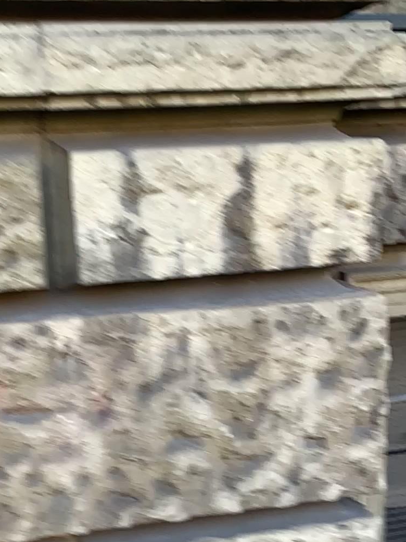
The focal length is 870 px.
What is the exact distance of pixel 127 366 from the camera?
1.69 metres

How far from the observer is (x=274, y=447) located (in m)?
1.80

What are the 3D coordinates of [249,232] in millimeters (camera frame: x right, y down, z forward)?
(92, -77, 1736)

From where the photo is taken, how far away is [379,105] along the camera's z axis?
6.82 ft

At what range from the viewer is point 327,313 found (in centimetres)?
179

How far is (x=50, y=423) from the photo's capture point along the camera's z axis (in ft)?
5.45

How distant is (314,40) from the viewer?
171 cm

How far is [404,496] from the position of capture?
2515mm

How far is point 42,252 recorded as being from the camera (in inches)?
65.6

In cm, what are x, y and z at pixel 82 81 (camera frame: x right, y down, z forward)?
(-22, -34, 158)

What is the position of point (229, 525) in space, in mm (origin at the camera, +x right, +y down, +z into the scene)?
(57, 544, 1823)

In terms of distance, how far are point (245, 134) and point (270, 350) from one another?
43 centimetres

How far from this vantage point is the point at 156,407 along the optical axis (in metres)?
1.72

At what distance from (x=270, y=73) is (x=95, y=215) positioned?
43cm
